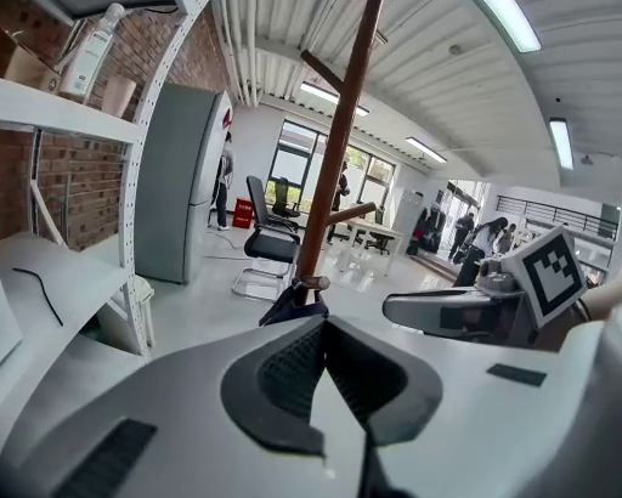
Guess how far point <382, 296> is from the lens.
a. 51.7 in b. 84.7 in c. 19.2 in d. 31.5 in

b

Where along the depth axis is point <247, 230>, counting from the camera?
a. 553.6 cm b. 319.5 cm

b

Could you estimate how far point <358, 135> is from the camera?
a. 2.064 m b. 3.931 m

b

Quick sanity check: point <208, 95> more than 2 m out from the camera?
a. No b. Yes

a

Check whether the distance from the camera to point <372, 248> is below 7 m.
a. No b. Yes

b

